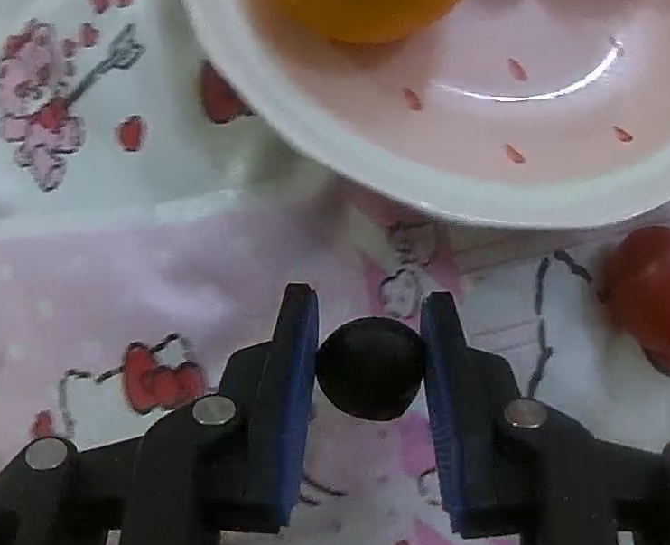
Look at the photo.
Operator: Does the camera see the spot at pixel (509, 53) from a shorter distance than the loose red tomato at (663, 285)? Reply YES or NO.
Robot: NO.
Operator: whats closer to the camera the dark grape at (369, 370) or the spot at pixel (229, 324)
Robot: The dark grape at (369, 370).
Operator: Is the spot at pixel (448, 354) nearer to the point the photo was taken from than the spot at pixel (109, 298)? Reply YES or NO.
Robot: YES.
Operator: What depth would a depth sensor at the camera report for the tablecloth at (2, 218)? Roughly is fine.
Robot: About 14 cm.
